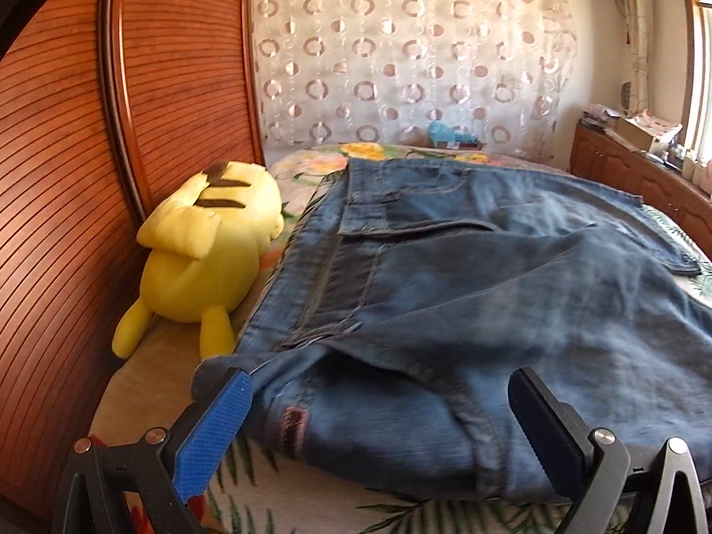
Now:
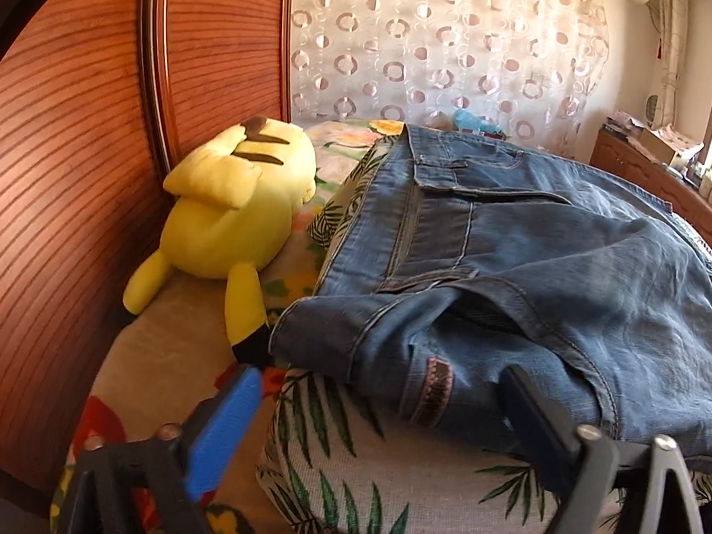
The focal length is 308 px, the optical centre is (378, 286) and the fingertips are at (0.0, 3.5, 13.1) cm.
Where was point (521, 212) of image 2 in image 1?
[431, 249]
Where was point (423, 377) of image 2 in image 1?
[277, 423]
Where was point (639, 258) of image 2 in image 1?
[556, 285]
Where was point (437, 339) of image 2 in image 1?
[318, 388]
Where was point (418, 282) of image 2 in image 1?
[307, 338]
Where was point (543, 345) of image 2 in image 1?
[430, 390]
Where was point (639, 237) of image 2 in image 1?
[563, 259]
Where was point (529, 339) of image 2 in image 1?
[419, 384]
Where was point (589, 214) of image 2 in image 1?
[511, 238]
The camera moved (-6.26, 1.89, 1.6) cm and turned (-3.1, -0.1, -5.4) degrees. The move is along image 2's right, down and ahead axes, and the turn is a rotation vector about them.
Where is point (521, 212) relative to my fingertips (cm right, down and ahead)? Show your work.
Same point in image 1: (431, 249)
Lens distortion: too large to triangulate
Estimated depth ≈ 20.2 cm
Right of the camera ≈ 10.4 cm
Down from the camera ≈ -5.4 cm
Offset = (right, down, depth) - fingertips = (10.4, -5.4, 20.2) - (0.0, 3.5, 13.1) = (10.4, -8.9, 7.1) cm
Between the fingers? no
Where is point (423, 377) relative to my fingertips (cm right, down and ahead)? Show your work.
Same point in image 1: (277, 423)
Lens distortion: too large to triangulate
Estimated depth ≈ 11.0 cm
Right of the camera ≈ 1.7 cm
Down from the camera ≈ 3.4 cm
Offset = (right, down, depth) - fingertips = (1.7, 3.4, 11.0) - (0.0, 3.5, 13.1) = (1.7, -0.1, -2.1) cm
Between the fingers? yes
